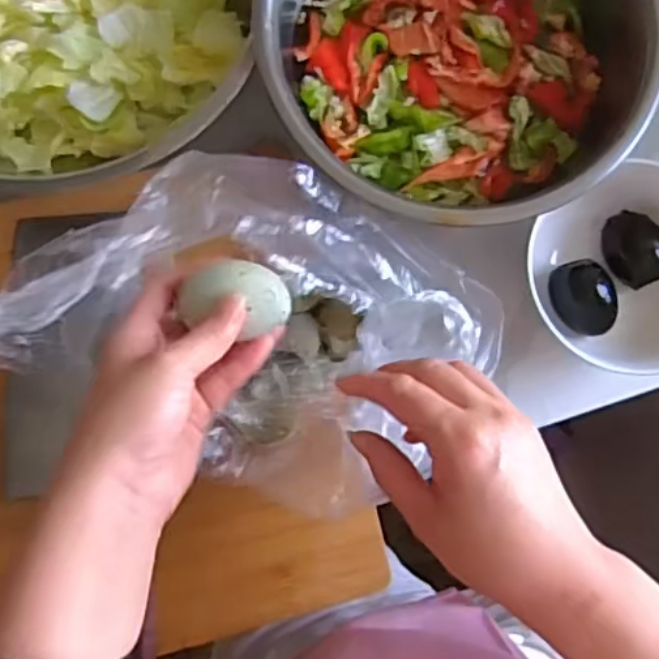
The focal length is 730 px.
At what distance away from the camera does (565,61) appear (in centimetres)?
50.4

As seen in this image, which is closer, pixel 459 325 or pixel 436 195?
pixel 459 325

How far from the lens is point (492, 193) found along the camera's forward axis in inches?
19.97

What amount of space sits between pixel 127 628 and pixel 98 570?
31mm

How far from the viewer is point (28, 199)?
0.514 meters

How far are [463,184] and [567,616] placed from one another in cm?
28.9

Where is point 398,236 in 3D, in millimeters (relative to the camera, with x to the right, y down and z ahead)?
(46, -61, 462)

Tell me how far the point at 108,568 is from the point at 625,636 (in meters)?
0.226

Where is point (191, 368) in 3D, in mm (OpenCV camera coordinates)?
(-66, 18, 363)

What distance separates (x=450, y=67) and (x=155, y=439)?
33.1 cm

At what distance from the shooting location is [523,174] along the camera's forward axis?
50.0 cm

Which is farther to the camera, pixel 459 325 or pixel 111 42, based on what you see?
pixel 111 42

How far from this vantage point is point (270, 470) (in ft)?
1.501

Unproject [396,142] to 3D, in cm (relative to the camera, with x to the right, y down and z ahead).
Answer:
(4.9, -13.2, 50.3)

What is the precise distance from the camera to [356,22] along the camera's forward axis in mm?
513

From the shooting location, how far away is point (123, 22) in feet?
1.653

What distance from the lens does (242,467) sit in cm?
45.5

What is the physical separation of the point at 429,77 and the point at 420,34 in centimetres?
3.4

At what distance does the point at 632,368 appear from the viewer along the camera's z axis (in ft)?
1.553

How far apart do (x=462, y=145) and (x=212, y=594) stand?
34.6cm
